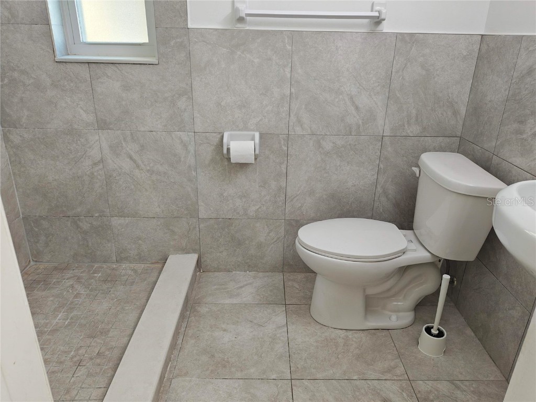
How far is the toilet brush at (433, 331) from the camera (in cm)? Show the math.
Opposite edges: (444, 274), (432, 356)
Actual size across the view ≈ 34.1 cm
Size in pixels = sqrt((444 - 432)^2 + (356 - 274)^2) = 83 px
Focal length ≈ 390 px
Depth = focal length * actual size / size in pixels = 390 * 34.1 / 83 = 160.2 cm
